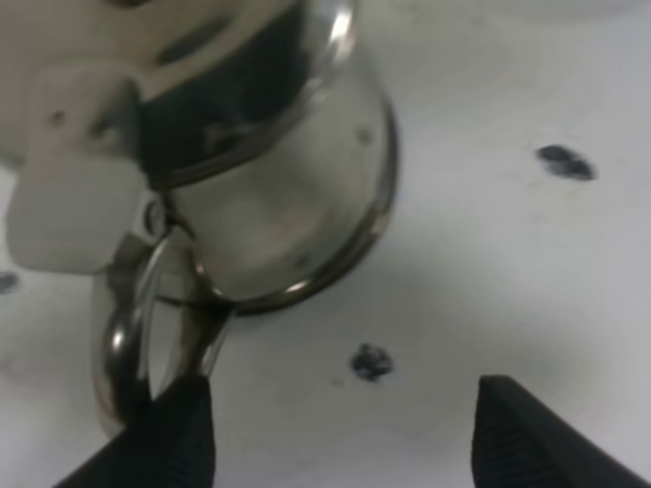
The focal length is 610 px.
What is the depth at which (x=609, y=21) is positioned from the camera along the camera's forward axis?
0.200m

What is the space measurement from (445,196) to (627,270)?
0.057 m

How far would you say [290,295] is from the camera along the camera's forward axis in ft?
0.612

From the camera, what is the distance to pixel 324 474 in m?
0.176

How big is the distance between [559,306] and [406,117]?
0.245 ft

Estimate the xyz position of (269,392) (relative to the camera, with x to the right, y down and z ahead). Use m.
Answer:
(-0.018, 0.043, 0.182)

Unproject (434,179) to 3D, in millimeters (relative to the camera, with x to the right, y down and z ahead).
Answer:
(33, -21, 193)

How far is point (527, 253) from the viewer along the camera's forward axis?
0.186m

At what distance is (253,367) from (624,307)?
10.9 cm

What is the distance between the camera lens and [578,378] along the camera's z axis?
0.177 meters

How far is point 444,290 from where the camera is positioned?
0.609 feet

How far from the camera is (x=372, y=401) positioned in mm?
180

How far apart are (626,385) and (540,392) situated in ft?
0.077

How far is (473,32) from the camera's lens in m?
0.203

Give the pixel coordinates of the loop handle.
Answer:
(127,341)
